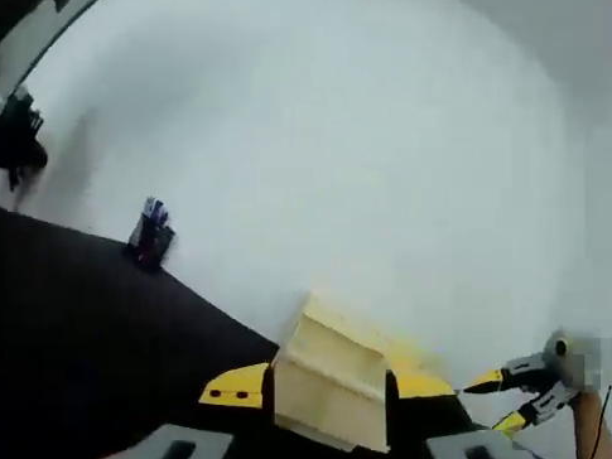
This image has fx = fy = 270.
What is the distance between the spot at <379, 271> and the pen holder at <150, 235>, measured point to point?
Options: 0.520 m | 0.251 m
0.520 m
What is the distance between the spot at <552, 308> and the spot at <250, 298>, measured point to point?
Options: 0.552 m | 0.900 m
0.900 m
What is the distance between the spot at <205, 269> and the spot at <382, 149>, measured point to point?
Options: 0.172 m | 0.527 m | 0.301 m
0.527 m
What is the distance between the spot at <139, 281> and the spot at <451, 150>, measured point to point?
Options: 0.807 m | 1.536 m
0.807 m
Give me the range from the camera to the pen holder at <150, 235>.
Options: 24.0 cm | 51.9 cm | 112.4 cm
51.9 cm
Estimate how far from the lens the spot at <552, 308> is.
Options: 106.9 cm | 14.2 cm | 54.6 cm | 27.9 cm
54.6 cm
